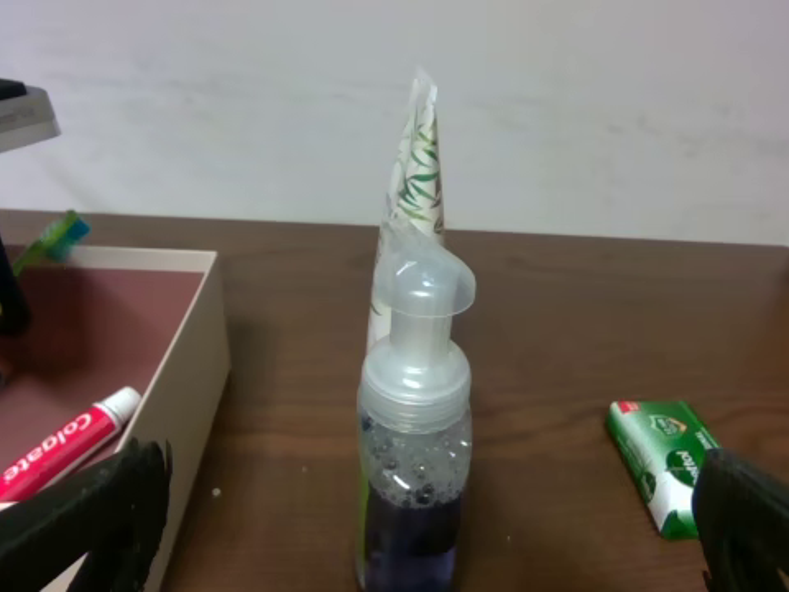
Going to the green packet at pixel (661, 436) and then back again, does the gripper move rightward first, in the camera's view? -> yes
If the bottle at pixel (413, 393) and the green packet at pixel (661, 436) were towed in a line straight toward the camera, would the bottle at pixel (413, 393) be in front? -> yes
Put a dot at the midpoint of the bottle at pixel (413, 393) and the green packet at pixel (661, 436): is the bottle at pixel (413, 393) to the dot's left or right? -> left
